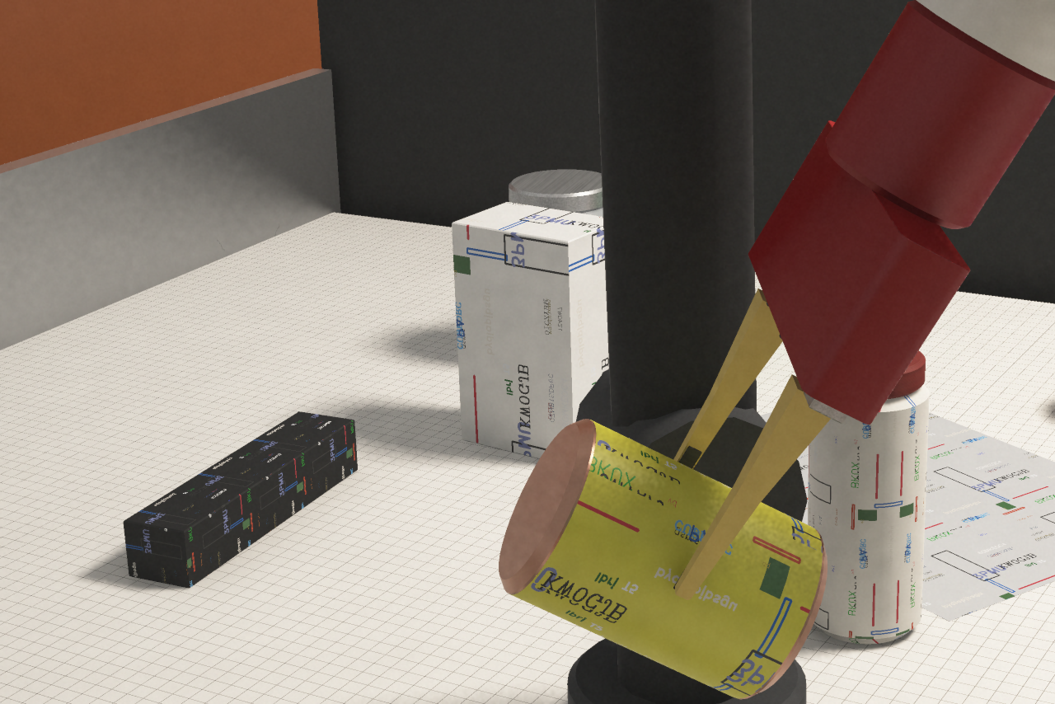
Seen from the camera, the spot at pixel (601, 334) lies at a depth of 1.27 meters.
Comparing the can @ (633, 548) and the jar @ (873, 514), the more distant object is the jar.
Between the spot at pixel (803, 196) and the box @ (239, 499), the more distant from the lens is the box @ (239, 499).
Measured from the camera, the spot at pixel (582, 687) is 0.93 meters away.
